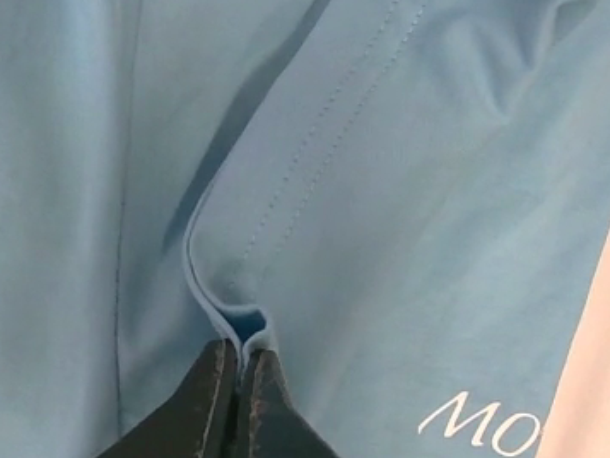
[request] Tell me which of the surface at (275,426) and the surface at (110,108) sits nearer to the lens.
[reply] The surface at (275,426).
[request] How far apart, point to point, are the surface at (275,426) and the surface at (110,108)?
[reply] 9.1 cm.
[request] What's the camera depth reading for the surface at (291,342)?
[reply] 17.5 cm.
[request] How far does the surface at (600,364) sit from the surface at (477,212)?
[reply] 7.2 cm.
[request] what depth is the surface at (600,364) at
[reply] 22.4 cm.
